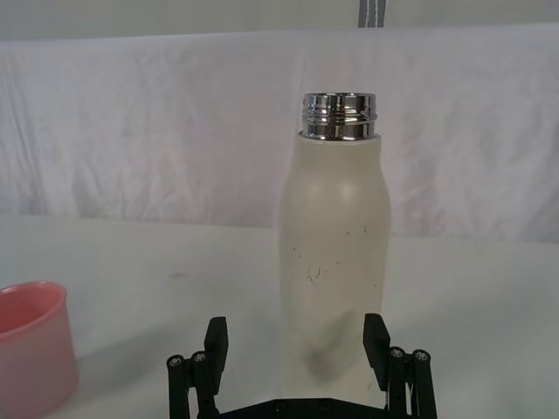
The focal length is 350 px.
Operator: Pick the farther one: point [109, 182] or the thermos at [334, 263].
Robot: Point [109, 182], I'd say.
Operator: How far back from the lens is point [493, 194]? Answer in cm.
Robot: Depth: 54.7 cm.
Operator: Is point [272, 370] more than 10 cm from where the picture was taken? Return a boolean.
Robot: True
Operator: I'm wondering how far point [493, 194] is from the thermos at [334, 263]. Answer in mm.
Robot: My estimate is 485 mm.
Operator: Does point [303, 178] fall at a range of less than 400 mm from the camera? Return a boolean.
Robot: True
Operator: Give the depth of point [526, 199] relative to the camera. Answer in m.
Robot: Roughly 0.544 m.
